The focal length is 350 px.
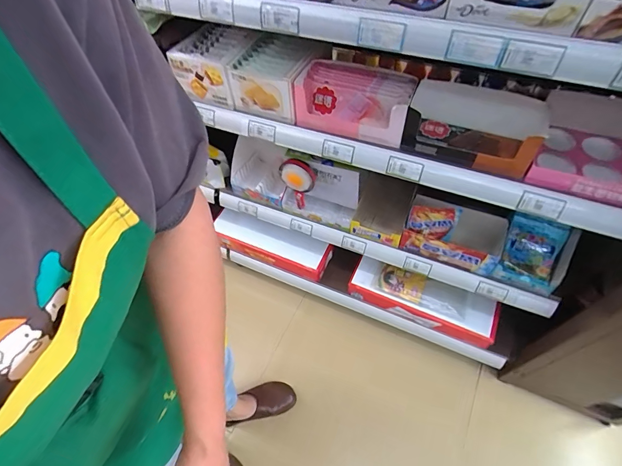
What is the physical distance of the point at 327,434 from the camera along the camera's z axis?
3.402ft

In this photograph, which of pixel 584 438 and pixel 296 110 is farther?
pixel 584 438

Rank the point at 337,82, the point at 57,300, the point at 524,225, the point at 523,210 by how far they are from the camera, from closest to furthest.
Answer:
the point at 57,300
the point at 523,210
the point at 337,82
the point at 524,225

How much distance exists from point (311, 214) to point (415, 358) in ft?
1.900

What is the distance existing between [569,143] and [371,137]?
32.9cm

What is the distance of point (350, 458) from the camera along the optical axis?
1.000m

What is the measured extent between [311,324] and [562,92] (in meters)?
0.911

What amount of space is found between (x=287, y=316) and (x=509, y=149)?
855 millimetres

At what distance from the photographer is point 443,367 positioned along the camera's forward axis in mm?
1064

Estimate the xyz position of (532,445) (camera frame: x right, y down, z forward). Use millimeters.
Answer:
(604, 579, 951)

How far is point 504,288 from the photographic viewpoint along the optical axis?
0.776 meters

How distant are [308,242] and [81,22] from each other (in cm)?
92.3

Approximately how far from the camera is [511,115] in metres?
0.599

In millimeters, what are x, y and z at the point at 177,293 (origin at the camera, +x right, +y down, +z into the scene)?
(-110, 49, 286)

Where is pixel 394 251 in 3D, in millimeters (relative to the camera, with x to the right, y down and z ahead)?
(204, 44, 850)

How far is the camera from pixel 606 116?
0.587m

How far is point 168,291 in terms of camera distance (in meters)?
0.285

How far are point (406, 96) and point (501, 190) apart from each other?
0.742 feet

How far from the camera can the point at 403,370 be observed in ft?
3.584

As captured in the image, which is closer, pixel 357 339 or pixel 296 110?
pixel 296 110

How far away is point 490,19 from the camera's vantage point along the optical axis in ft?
1.378

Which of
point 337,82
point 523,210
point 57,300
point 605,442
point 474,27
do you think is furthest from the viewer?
point 605,442

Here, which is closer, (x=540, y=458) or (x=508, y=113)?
(x=508, y=113)
